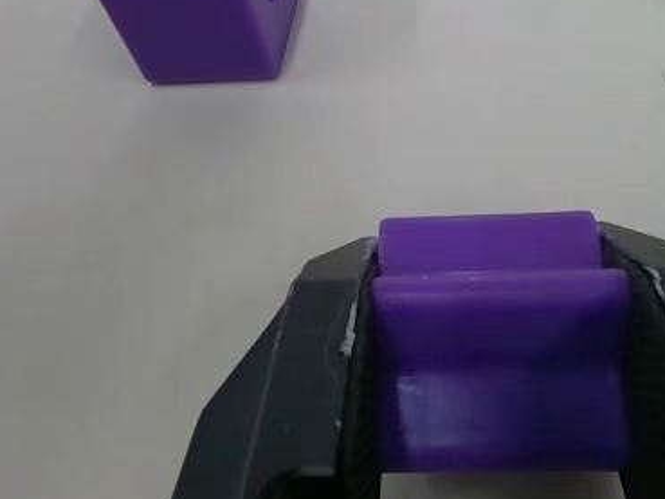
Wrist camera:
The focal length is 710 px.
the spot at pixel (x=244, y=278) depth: 0.121 metres
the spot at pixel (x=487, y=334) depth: 0.078 metres
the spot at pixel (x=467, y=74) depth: 0.135 metres
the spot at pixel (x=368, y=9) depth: 0.152 metres
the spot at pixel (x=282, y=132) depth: 0.138 metres
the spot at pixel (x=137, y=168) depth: 0.141 metres
